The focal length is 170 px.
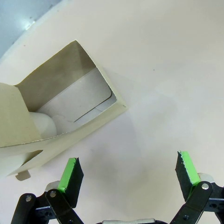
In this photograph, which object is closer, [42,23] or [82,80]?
[82,80]

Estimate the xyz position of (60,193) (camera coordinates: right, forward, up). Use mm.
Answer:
(-31, 90, -48)

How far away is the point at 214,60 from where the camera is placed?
21.9cm

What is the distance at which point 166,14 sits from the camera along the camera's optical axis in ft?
0.796

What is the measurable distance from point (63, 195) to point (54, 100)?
0.666ft

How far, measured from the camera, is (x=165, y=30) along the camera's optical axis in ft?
0.789

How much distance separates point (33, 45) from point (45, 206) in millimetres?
304

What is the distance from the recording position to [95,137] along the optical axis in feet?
0.817

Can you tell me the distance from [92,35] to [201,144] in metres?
0.244

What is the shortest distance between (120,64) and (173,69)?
0.080 meters

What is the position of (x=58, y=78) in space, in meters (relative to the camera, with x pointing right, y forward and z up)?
(-0.074, 0.225, 0.046)

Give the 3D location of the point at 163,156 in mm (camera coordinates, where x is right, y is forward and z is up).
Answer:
(73, 225, -62)

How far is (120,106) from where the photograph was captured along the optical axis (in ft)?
0.685

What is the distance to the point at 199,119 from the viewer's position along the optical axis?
21.8 centimetres

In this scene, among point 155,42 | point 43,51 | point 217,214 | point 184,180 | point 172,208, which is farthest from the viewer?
point 43,51

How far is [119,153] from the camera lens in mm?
239

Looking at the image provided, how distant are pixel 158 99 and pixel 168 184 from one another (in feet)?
0.408

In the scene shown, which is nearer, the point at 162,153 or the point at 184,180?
the point at 184,180

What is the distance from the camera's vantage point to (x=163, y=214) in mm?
215

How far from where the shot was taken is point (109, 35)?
0.260m

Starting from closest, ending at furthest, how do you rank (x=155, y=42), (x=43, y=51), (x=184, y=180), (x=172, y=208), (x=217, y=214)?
(x=217, y=214), (x=184, y=180), (x=172, y=208), (x=155, y=42), (x=43, y=51)

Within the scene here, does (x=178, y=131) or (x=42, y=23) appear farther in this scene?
(x=42, y=23)

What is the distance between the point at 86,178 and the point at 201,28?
11.98 inches
